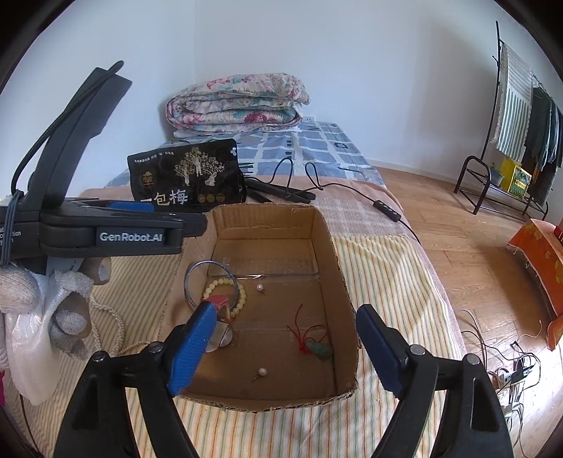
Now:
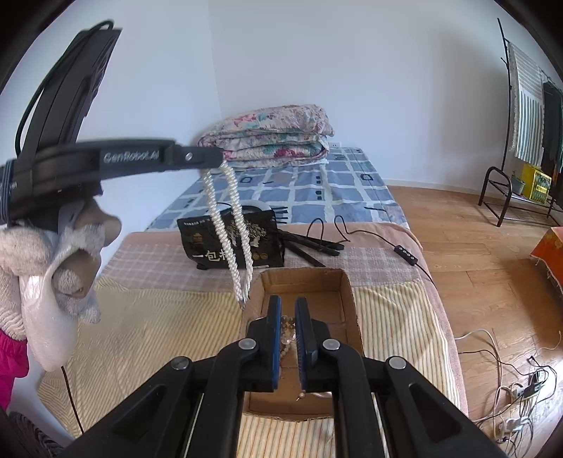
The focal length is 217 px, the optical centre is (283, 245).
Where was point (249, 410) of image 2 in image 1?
[188, 392]
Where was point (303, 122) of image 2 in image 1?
[278, 87]
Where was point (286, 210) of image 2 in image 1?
[251, 165]
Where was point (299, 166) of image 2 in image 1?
[270, 132]
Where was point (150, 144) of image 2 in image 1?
moved
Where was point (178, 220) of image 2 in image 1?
[128, 158]
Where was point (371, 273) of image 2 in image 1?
[348, 224]
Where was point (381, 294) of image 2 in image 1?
[362, 245]
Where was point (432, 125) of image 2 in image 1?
[412, 109]
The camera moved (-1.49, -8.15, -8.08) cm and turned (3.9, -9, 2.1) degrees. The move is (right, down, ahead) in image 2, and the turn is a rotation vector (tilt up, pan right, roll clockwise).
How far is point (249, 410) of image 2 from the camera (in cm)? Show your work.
Match in image 1: (188, 392)
Lens distortion: too large to triangulate
Depth ~ 25.6 cm
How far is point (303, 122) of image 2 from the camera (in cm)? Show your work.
Match in image 1: (278, 87)
Lens distortion: too large to triangulate
Depth ~ 93.7 cm
